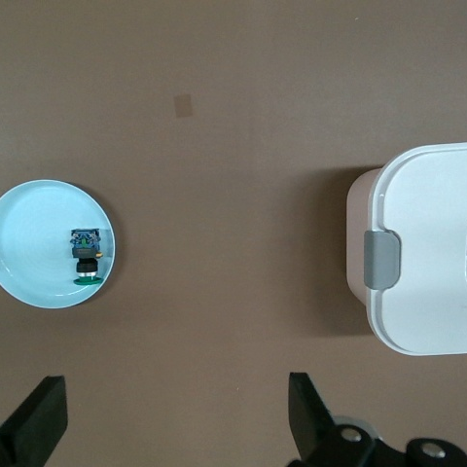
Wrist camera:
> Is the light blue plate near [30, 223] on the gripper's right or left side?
Left
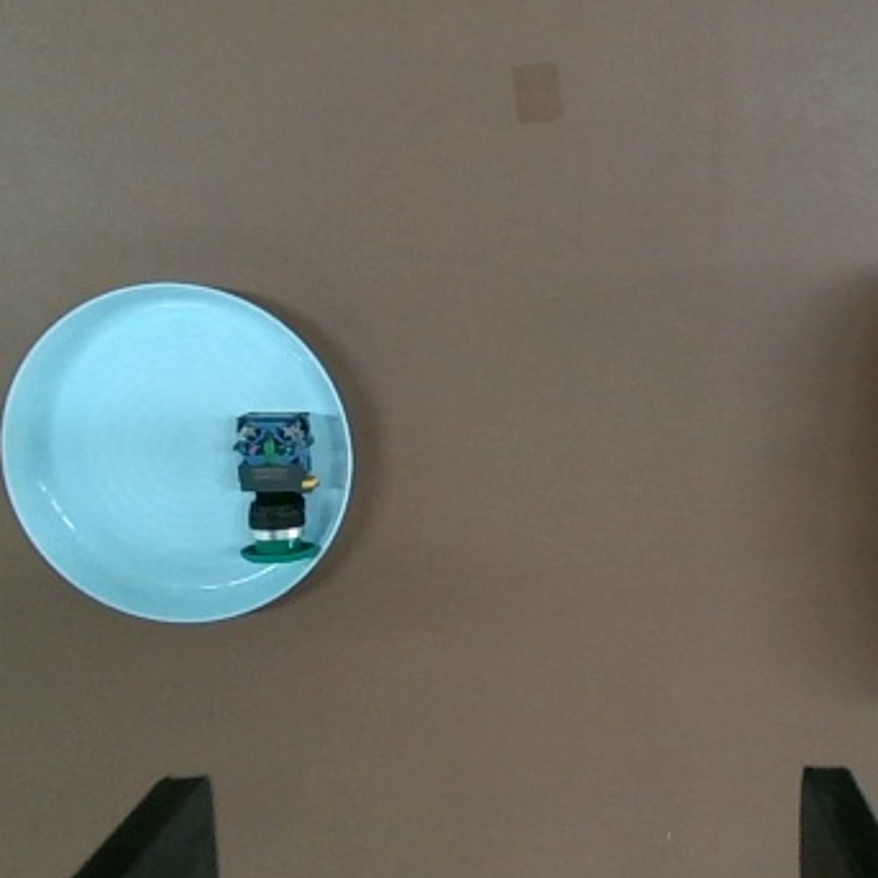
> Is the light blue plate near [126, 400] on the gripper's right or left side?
Left
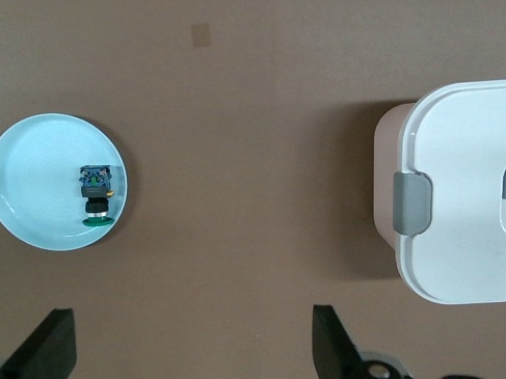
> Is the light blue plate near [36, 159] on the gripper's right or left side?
Left
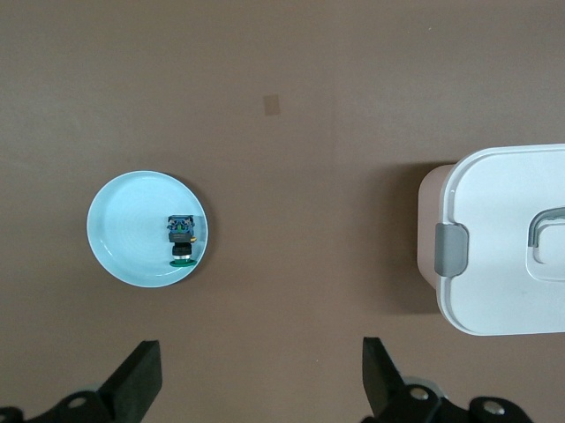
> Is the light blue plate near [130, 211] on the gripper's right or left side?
Left
